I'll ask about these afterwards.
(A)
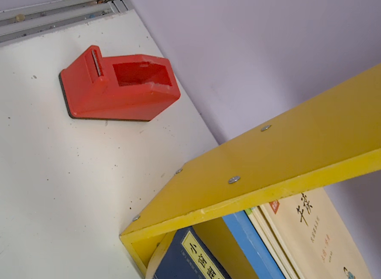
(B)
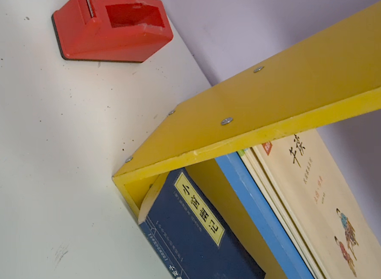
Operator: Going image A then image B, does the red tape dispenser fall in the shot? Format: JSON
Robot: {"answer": "no"}
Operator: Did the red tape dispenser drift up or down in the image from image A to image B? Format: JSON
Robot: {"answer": "up"}
